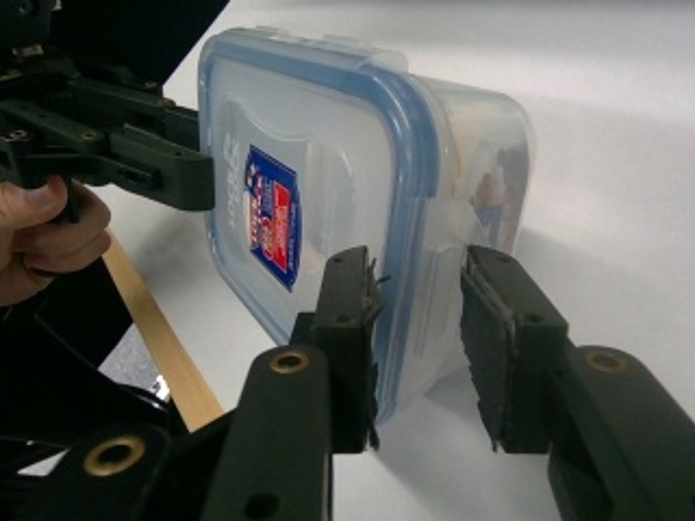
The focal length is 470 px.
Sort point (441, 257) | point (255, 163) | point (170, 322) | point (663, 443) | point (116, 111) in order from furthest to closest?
1. point (170, 322)
2. point (116, 111)
3. point (255, 163)
4. point (441, 257)
5. point (663, 443)

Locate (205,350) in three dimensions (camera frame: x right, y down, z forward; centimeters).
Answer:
(-7.0, 4.5, 23.9)

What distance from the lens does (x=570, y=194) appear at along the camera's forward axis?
6.09 inches

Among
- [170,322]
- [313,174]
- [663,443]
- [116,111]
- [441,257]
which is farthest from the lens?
[170,322]

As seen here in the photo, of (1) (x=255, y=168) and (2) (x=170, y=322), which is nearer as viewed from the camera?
(1) (x=255, y=168)

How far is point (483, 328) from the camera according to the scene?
82 millimetres

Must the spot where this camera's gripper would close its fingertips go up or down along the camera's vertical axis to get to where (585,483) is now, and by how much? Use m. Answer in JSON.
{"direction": "down", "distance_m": 0.024}

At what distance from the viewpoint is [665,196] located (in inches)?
5.33

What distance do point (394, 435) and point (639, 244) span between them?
9.8 centimetres

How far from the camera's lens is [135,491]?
0.050 meters

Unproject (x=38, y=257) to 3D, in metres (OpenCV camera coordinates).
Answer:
(-0.158, -0.002, 0.251)

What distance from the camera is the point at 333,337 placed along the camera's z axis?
73 mm

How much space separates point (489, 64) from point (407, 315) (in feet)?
0.518

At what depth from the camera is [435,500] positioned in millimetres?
140

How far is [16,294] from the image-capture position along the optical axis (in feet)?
0.875

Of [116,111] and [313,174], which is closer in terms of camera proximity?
[313,174]

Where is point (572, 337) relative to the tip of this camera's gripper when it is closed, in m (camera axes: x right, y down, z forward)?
(0.050, 0.016, 0.023)

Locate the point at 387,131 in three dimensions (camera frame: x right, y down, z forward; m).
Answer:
(0.008, -0.025, 0.091)

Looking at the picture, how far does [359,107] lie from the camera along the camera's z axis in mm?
98

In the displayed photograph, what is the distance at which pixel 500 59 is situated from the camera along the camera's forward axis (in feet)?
0.663

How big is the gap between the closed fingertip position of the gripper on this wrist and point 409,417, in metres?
0.065

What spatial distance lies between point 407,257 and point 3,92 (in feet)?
0.655

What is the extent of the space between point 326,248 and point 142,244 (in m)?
0.245

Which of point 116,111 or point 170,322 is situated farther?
point 170,322

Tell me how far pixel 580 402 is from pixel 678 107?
13.2 centimetres

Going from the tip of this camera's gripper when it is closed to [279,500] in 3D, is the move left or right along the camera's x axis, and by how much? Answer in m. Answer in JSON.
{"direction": "left", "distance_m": 0.023}

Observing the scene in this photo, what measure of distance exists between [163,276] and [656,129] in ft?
0.869
